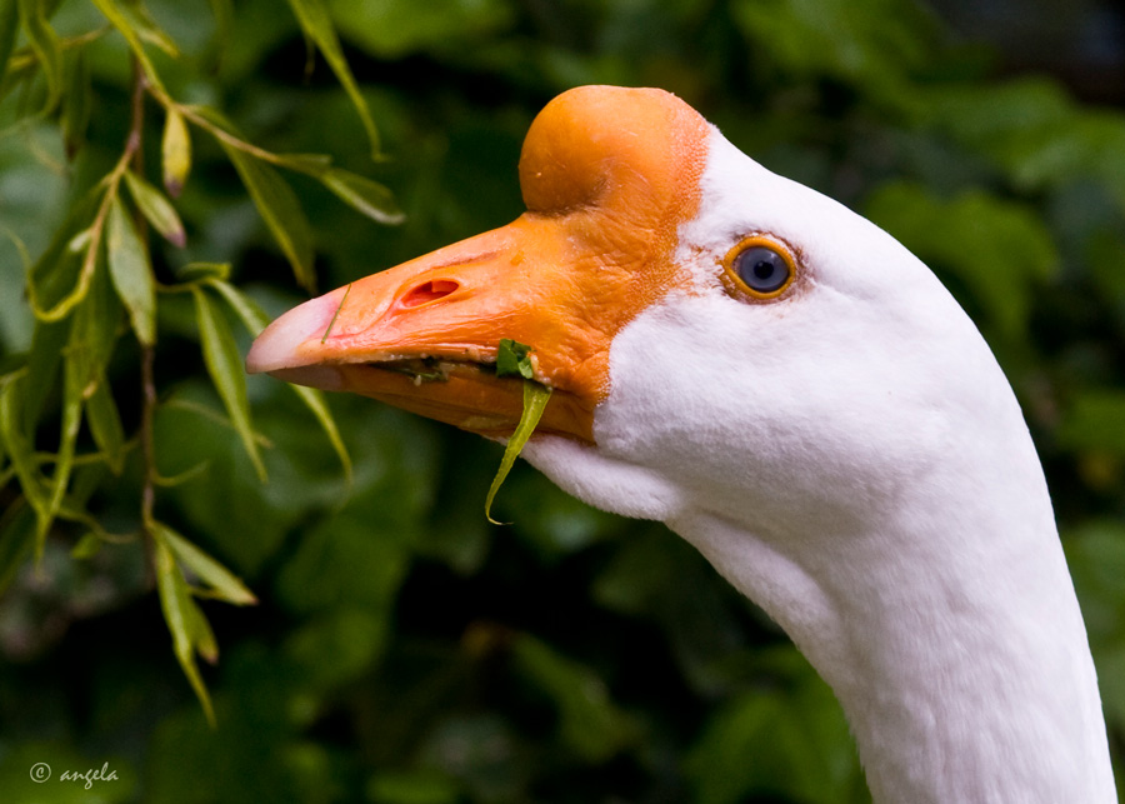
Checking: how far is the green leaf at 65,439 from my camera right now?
Depth: 13.9in.
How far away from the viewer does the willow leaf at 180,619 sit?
Roughly 14.4in from the viewpoint.
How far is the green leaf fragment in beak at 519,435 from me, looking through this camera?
13.8in or so.
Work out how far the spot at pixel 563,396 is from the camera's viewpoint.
The depth is 14.1in.
